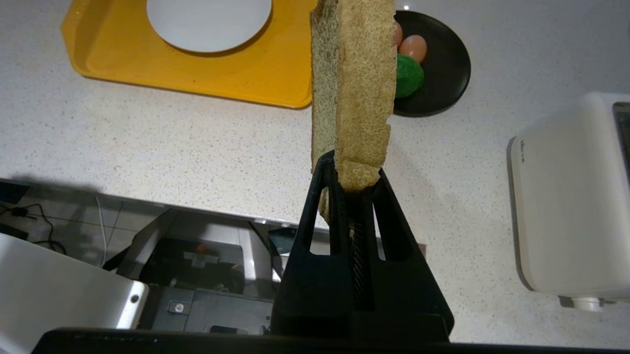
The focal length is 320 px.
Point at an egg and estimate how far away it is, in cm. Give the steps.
Location: (412, 48)
Edge pixels: (403, 40), (426, 53)
Span in pixels = sqrt((426 - 403)^2 + (53 - 40)^2) = 26 px
Real span ≈ 4.2 cm
Distance = focal length * real span / span in pixels = 320 * 4.2 / 26 = 51.7 cm
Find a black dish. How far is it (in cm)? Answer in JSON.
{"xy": [445, 64], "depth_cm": 53.0}
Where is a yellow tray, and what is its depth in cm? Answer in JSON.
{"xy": [257, 73], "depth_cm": 51.3}
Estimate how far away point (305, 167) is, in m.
0.469
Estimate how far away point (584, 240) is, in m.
0.333
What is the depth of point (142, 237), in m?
1.005
